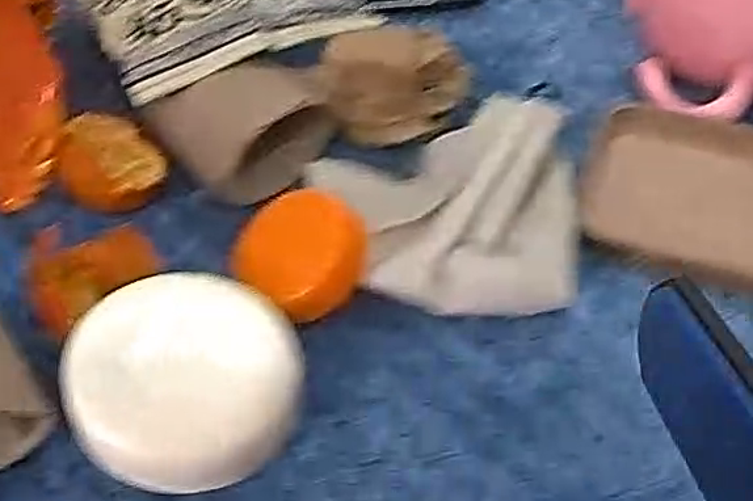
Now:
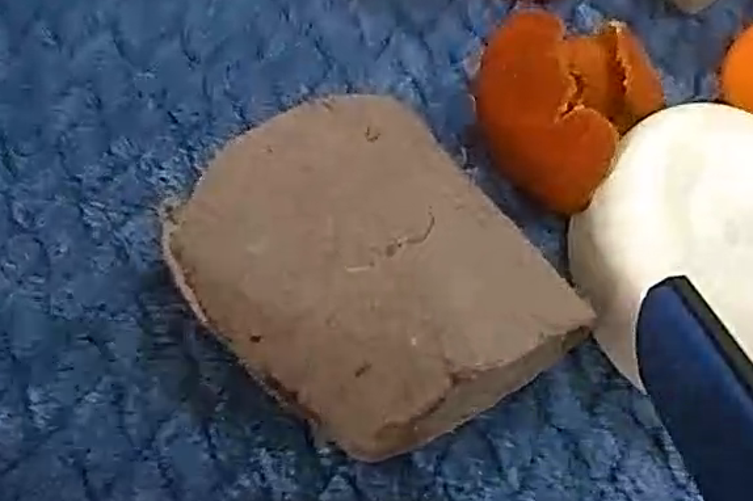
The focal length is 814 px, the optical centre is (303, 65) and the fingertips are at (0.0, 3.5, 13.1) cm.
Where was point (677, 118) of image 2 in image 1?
[133, 292]
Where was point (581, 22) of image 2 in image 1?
[109, 230]
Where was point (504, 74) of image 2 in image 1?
[34, 274]
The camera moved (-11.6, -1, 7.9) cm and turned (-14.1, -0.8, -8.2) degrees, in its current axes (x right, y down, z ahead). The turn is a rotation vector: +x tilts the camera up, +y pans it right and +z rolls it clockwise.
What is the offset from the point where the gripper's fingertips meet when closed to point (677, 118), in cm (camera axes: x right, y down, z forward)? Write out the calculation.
Match in image 1: (133, 292)
Lens distortion: too large to triangulate
Depth by eye ~ 13.8 cm
Right of the camera ~ 6.9 cm
Down from the camera ~ 1.0 cm
Offset = (right, down, depth) - fingertips = (6.9, 1.0, 13.8) - (0.0, 3.5, 13.1) = (6.9, -2.5, 0.7) cm
Would closing now pinch that exact spot? no
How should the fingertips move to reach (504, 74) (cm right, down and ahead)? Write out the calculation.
Match in image 1: (34, 274)
Lens distortion: large, but it mostly cancels out here
Without the rotation = (34, 274) rotated by (14.1, 0.8, 8.2) degrees = (41, 31)
Shift in x = 41 - 504 = -463 px
Pixels from centre = 41 - 303 = -262 px
Depth = (focal length * move right - pixels from centre * move ahead) / shift = (814 * (-11.6) - (-262) * 7.9) / (-463) = (-9442.4 - (-2069.8)) / (-463) = -7372.6 / (-463) = 15.9 cm
Right of the camera = (x - centre x) * depth / focal length = (504 - 303) * 15.9 / 814 = 3.9 cm
Down from the camera = (y - centre y) * depth / focal length = (74 - 65) * 15.9 / 814 = 0.2 cm
Offset = (right, down, depth) - fingertips = (3.9, 0.2, 15.9) - (0.0, 3.5, 13.1) = (3.9, -3.3, 2.8) cm
Would closing now pinch that exact spot? no
